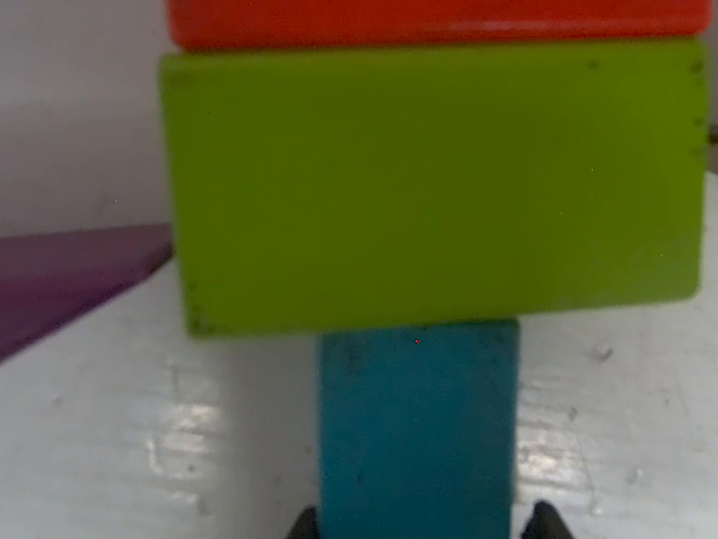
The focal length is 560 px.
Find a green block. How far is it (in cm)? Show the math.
Position in the image: (401, 184)
Opposite edges: (172, 196), (703, 176)
Apparent size = sqrt((703 - 172)^2 + (196 - 176)^2) = 531 px
Real size: about 6.0 cm
Distance from the camera = focal length * real size / apparent size = 560 * 6.0 / 531 = 6.3 cm
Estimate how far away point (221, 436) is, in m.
0.10
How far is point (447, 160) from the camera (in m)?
0.06
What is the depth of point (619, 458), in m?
0.10
